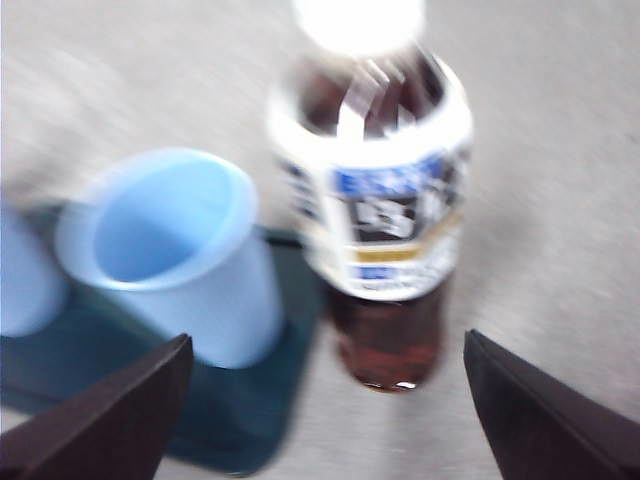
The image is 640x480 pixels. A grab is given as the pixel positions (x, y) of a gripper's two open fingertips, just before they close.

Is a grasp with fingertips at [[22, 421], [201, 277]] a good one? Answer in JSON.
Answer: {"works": false, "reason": "slips"}

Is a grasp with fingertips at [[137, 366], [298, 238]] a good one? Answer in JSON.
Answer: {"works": false, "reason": "slips"}

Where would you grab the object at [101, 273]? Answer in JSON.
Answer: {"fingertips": [[92, 296], [259, 203]]}

